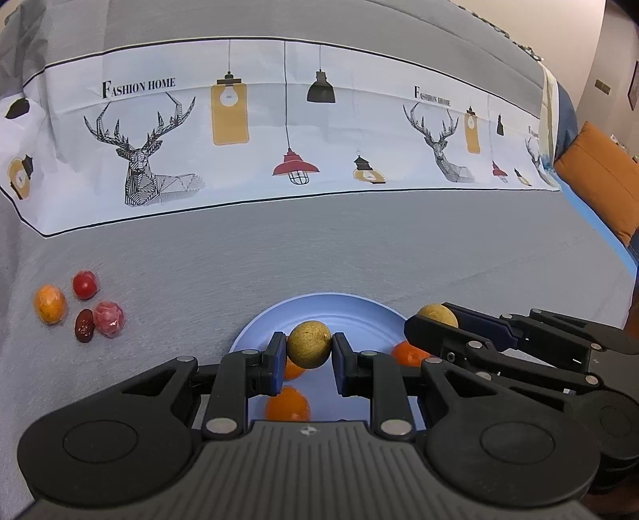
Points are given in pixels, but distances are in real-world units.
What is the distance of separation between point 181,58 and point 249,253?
0.35 m

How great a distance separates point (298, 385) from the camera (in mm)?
239

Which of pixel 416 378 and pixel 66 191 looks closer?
pixel 416 378

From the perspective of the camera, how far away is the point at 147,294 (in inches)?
10.82

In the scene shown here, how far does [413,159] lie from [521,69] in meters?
0.68

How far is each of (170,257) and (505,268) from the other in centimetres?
49.0

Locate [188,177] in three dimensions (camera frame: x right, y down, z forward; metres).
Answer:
(-0.188, -0.137, 0.412)

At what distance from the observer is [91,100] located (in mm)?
318

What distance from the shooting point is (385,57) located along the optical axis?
1.608ft

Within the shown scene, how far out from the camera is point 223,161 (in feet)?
1.43

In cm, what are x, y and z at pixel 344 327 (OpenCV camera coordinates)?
(3.2, 5.9, 28.6)

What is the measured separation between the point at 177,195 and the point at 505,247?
0.56 meters

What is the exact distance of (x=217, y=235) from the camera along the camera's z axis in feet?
1.16

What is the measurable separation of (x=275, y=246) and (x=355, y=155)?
0.28 meters

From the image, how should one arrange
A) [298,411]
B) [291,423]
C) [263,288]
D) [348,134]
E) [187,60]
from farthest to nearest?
[348,134] → [187,60] → [263,288] → [298,411] → [291,423]

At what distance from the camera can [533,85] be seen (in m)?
0.70

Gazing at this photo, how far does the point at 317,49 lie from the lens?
43.7 centimetres

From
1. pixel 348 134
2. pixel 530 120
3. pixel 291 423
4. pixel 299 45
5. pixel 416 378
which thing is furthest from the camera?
pixel 530 120

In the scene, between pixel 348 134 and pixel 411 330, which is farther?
pixel 348 134

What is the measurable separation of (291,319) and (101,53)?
19.69 inches

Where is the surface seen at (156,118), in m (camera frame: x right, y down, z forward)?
(-0.250, -0.240, 0.388)

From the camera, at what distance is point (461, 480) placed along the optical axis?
0.04 m

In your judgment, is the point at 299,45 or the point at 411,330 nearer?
the point at 411,330
